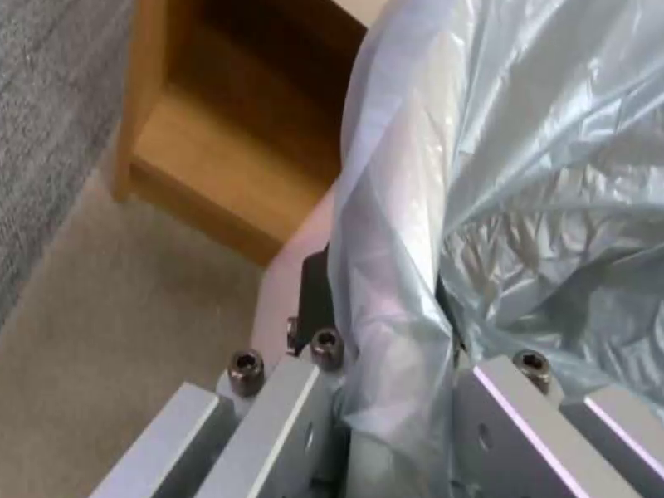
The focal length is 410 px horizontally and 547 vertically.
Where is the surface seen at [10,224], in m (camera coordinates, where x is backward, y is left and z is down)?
(-0.370, 0.302, -0.017)

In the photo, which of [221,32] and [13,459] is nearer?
[13,459]

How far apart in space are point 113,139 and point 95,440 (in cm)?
24.7

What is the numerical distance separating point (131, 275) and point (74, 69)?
208 millimetres

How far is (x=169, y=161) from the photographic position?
1.314 feet

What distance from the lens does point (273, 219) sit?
0.438 m

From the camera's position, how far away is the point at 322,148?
518mm

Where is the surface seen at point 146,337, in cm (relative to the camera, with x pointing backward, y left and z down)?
(-39.5, 18.3, 6.5)

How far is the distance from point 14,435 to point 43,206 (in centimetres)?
16.3

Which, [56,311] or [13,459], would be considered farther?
[56,311]

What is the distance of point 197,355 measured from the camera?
16.28 inches

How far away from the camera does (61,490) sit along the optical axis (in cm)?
32.1

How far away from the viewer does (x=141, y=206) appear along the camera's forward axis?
438 millimetres

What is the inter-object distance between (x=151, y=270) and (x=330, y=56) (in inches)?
13.73

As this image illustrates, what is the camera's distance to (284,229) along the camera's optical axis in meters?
0.442

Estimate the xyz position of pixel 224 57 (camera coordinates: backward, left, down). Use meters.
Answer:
(-0.489, 0.132, -0.176)

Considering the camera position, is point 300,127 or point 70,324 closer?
point 70,324

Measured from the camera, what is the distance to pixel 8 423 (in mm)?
320

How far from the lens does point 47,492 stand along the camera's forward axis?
31.6cm

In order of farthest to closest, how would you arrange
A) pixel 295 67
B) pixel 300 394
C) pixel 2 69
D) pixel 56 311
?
1. pixel 295 67
2. pixel 2 69
3. pixel 56 311
4. pixel 300 394

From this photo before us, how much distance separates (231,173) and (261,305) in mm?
114

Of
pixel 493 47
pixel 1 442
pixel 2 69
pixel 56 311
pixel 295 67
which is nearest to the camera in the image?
pixel 493 47

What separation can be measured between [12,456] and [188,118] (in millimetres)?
275
